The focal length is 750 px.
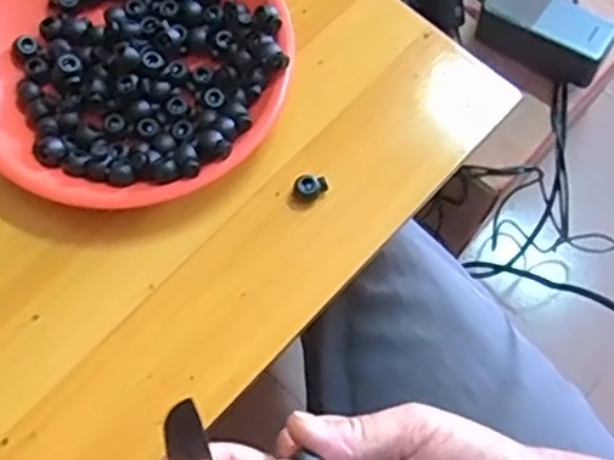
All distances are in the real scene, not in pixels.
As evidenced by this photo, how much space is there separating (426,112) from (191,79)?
0.475ft

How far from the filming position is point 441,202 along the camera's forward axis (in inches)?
32.41

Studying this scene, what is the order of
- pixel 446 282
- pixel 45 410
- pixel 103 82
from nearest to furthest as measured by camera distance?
1. pixel 45 410
2. pixel 103 82
3. pixel 446 282

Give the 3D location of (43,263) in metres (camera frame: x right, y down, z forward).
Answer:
(-0.150, 0.019, 0.423)

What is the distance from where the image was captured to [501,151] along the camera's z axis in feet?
2.417

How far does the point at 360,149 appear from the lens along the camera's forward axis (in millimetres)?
450

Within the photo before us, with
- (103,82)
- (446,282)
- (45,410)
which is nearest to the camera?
(45,410)

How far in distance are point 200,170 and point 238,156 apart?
0.024 metres

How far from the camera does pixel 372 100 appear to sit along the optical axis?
1.507 ft

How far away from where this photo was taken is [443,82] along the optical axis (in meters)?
0.469

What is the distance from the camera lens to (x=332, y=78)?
1.529ft

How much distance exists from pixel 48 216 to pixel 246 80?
0.140 meters

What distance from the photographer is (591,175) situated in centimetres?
102.8

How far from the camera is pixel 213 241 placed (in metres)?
0.428

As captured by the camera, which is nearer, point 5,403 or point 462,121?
point 5,403

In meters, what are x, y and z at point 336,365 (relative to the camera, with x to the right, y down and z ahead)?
(0.022, 0.103, 0.564)

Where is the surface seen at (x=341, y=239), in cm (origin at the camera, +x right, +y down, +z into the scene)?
(2.0, 0.5, 43.4)

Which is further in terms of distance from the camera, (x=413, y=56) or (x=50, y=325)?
(x=413, y=56)

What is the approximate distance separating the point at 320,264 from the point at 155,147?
11.6 cm

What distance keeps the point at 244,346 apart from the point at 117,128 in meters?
0.148

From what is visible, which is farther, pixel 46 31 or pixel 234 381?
pixel 46 31

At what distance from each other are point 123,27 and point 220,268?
0.524 ft

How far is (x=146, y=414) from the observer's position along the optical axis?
1.300 feet
